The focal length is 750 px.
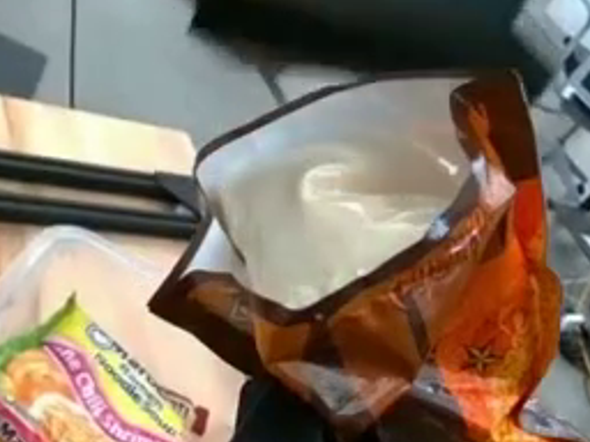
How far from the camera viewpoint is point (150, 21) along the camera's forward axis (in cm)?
308.8

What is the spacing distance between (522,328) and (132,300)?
0.445 m

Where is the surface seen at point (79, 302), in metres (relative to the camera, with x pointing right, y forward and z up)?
(-0.148, 0.505, -0.056)

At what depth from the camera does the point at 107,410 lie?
0.428 m

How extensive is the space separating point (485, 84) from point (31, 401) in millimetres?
355

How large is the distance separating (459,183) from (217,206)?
0.108 ft

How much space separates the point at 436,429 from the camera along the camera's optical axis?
8.4 centimetres

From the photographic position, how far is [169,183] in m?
0.808

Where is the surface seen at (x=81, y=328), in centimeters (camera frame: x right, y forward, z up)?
(-13.3, 45.7, -6.7)

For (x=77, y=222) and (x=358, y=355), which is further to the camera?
(x=77, y=222)

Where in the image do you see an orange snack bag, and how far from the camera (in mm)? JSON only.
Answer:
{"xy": [386, 288], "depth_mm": 93}

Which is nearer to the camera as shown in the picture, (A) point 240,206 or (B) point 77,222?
(A) point 240,206

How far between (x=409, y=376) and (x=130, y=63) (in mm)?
2835

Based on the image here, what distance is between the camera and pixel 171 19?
3211 mm

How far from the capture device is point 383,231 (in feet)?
0.321

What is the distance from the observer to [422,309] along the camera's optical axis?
95 mm

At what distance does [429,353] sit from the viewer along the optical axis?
98mm

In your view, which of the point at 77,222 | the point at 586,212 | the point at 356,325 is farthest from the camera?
the point at 586,212
